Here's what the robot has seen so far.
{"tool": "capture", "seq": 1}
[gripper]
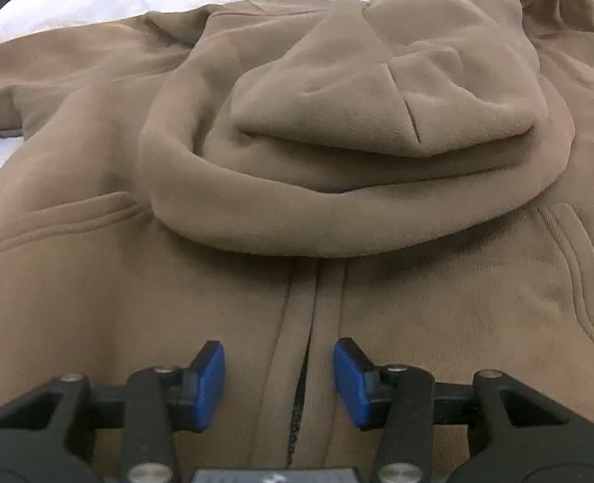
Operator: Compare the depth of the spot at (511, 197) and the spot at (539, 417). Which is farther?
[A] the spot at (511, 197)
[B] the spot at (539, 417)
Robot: [A] the spot at (511, 197)
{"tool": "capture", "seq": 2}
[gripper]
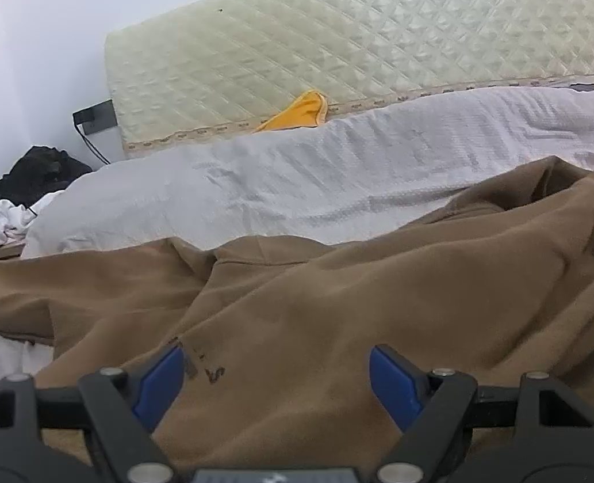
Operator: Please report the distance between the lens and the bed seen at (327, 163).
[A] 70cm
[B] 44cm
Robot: [A] 70cm
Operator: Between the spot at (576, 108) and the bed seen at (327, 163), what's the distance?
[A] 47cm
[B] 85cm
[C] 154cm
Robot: [A] 47cm
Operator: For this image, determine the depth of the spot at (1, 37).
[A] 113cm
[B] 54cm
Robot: [A] 113cm
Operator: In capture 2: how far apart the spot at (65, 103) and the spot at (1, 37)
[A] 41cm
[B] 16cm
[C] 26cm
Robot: [A] 41cm
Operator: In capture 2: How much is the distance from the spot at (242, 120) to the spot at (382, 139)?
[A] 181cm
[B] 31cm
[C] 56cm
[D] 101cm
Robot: [C] 56cm
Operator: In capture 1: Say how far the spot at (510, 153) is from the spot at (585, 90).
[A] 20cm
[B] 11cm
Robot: [A] 20cm
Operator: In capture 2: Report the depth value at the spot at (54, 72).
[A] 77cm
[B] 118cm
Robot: [B] 118cm
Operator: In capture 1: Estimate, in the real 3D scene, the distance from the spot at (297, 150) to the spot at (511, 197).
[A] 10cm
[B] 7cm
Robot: [A] 10cm
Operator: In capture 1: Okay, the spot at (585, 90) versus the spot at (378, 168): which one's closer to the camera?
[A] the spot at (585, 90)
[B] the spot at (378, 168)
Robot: [B] the spot at (378, 168)
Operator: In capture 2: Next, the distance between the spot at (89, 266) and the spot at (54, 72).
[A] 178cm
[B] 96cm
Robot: [B] 96cm
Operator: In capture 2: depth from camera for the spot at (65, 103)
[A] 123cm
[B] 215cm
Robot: [A] 123cm
